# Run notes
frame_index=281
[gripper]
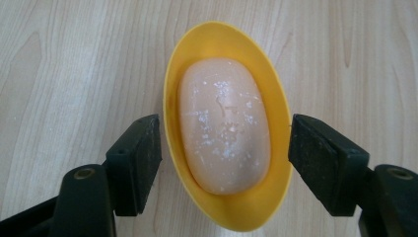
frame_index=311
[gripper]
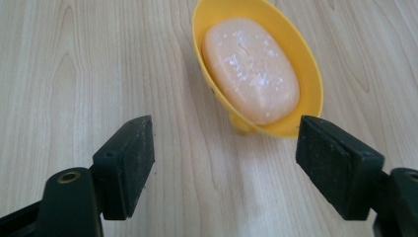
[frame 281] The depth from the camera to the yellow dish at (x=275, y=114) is 14 centimeters.
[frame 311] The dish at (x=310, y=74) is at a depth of 16 centimeters.
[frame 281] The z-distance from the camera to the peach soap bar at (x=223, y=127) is 13 centimeters.
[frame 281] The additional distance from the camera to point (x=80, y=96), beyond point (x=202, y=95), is 4 centimeters.
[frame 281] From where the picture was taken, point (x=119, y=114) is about 18 centimeters away.
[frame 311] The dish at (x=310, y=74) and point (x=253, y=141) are 7 centimeters apart.
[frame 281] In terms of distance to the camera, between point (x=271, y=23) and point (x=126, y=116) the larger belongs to point (x=271, y=23).
